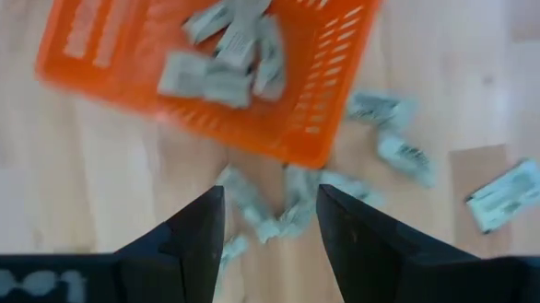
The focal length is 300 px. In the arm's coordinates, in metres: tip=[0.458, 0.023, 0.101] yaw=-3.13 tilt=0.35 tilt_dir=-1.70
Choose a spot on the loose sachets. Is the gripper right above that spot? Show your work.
Loose sachets: at (291, 203)
Going straight down, the gripper lands at: (254, 172)
Error right in the image ≈ 0.026 m
Error up in the image ≈ -0.022 m
Image right, in the arm's axes = (cos(yaw), sin(yaw)) = (cos(-3.13), sin(-3.13)) = (-1.000, -0.012)
Image up, in the arm's axes = (-sin(yaw), cos(yaw)) = (0.012, -1.000)
Move = error right * image right + error up * image up = 0.026 * (-1.000, -0.012) + (-0.022) * (0.012, -1.000) = (-0.026, 0.022) m
Target = tip + move = (0.458, 0.023) + (-0.026, 0.022) = (0.432, 0.045) m
Distance to move = sqrt((-0.026)^2 + 0.022^2) = 0.034 m
Lined up (within 0.02 m)? 0.034 >= 0.02, so no
